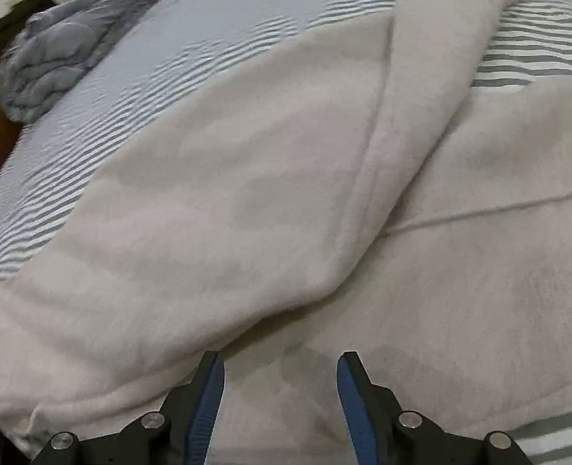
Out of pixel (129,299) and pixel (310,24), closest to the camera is pixel (129,299).
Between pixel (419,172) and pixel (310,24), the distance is 24.7 cm.
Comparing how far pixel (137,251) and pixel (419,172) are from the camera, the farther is pixel (137,251).
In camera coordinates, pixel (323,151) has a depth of 17.4 cm.
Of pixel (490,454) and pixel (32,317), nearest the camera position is pixel (490,454).
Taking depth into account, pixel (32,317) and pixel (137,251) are 16.2 cm apart.
